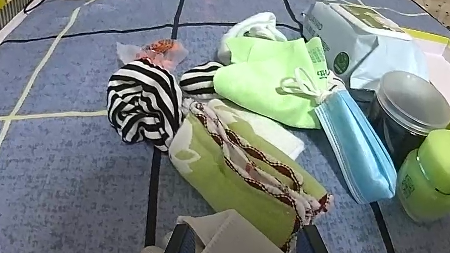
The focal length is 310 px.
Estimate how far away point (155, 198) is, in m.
0.211
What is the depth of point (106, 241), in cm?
18.5
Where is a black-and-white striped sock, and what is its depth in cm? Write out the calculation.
Location: (145, 97)
Endpoints: (135, 142), (154, 64)
Apparent span = √((154 - 135)² + (142 - 64)²) = 80 px
Real span ≈ 6.2 cm
Distance from the camera = focal length × real span / apparent span = 310 × 6.2 / 80 = 24.0 cm
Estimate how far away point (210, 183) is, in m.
0.198
